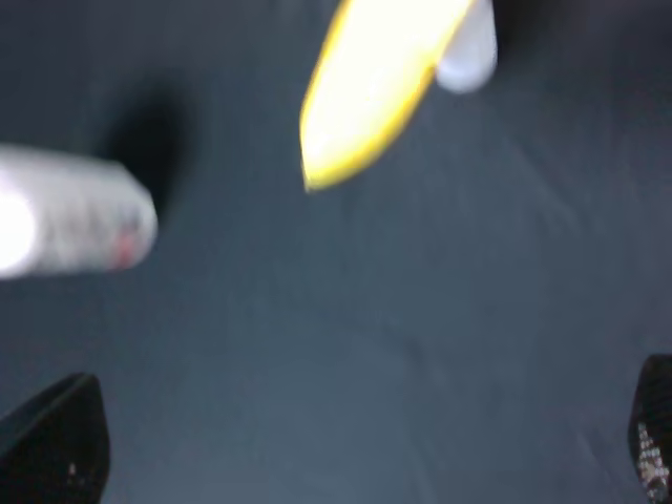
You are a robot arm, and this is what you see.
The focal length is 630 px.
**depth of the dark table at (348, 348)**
Around 37.3 cm.

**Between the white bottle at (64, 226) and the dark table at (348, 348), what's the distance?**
Around 16.7 cm.

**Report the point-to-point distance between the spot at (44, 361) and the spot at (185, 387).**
Around 10.5 cm.

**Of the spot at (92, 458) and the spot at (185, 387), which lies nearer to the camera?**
The spot at (92, 458).

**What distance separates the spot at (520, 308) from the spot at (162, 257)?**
Around 22.0 cm.

